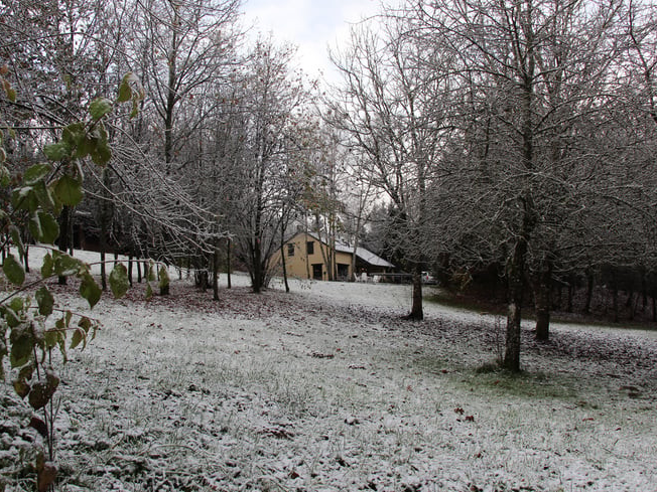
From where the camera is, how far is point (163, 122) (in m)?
15.3

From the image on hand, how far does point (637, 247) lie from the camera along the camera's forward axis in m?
11.2

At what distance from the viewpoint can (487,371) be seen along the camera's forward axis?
871cm

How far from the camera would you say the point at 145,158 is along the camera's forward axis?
13.2 ft

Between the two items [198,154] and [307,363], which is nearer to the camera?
[307,363]

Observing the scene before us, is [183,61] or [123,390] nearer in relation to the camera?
[123,390]

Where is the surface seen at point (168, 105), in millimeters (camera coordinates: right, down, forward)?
(-5167, -4560, 14000)

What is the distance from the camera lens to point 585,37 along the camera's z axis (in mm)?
7601

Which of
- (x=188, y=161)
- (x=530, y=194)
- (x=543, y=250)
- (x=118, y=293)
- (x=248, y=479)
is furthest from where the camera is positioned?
(x=188, y=161)

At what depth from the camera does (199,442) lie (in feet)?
12.3

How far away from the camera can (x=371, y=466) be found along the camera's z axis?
392 centimetres

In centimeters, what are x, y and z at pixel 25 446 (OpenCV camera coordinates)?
(-216, 143, 307)

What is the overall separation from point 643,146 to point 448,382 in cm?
505

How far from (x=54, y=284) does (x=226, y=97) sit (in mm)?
8109

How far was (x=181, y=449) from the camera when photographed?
3.57m

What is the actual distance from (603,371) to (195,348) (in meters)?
9.06

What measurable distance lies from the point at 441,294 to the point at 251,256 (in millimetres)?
14608

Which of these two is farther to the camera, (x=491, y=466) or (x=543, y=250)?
(x=543, y=250)

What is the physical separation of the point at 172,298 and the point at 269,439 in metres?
11.4

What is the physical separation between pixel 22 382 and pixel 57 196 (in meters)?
0.87

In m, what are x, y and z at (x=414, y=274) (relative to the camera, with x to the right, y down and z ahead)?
(3.18, 1.04, 16.14)

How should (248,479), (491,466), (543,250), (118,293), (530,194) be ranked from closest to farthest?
(118,293)
(248,479)
(491,466)
(530,194)
(543,250)

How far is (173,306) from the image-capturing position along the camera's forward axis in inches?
501
